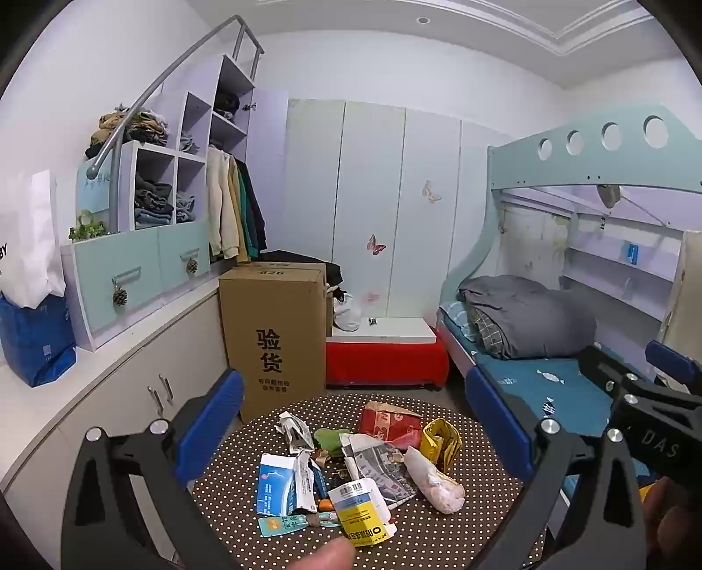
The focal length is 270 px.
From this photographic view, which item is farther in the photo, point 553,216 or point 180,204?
point 553,216

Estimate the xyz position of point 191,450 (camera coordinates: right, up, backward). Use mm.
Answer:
(-52, -51, -64)

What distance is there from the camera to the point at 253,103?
132.8 cm

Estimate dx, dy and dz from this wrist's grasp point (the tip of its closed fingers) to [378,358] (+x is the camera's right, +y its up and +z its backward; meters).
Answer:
(0.152, -0.348, -1.424)

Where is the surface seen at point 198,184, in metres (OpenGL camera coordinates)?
(-0.709, 0.500, -1.025)

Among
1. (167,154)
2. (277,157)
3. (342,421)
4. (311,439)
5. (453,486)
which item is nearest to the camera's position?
(453,486)

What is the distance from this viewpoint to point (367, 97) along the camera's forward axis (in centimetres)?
144.1

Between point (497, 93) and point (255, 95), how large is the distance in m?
1.744

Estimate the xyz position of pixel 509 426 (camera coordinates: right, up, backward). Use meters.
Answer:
(0.053, -0.045, -0.072)

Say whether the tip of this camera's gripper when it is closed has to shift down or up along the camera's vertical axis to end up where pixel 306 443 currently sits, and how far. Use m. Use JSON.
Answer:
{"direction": "down", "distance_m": 0.231}

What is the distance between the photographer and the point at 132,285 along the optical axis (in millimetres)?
628

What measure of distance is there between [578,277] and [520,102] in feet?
4.814

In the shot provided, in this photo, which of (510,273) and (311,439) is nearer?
(311,439)

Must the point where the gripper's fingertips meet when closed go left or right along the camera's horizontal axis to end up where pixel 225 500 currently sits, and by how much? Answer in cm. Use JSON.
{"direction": "left", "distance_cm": 19.1}

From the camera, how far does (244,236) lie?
4.037ft

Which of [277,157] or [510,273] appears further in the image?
[510,273]

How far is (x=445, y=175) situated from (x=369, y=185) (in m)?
0.524

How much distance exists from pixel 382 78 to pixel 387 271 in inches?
53.63

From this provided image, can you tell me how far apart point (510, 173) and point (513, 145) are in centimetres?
18.4

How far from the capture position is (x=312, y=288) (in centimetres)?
105.4

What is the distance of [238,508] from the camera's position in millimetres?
274

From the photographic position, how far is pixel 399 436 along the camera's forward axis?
0.433 m

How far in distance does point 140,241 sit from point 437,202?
1646 millimetres

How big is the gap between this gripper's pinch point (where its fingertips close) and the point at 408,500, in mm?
348

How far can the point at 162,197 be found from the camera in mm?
771

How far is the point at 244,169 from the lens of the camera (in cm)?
134.9

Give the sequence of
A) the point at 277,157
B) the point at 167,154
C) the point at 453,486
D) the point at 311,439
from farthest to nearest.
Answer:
the point at 277,157 > the point at 167,154 > the point at 311,439 > the point at 453,486
